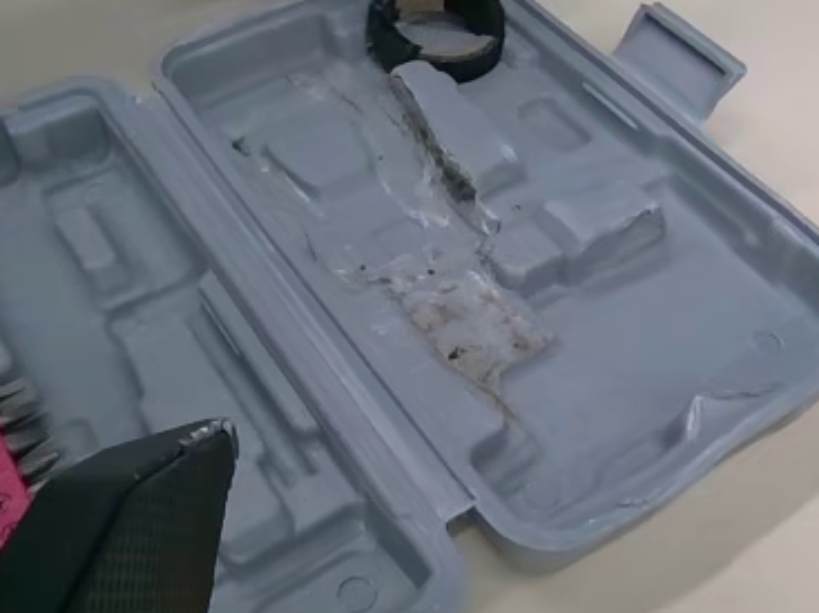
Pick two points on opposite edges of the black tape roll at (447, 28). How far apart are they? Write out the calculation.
Actual span ≈ 4.4 cm
Edge pixels: (369, 17), (504, 37)
Span in pixels = √((504 - 369)² + (37 - 17)²) = 136 px
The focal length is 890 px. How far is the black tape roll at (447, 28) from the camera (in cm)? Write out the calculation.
Depth = focal length × actual span / span in pixels = 890 × 4.4 / 136 = 28.8 cm
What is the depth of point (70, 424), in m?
0.204
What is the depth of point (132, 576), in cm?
7.4
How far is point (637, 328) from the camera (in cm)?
22.7
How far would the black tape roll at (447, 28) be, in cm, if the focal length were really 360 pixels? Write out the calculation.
Depth = focal length × actual span / span in pixels = 360 × 4.4 / 136 = 11.6 cm
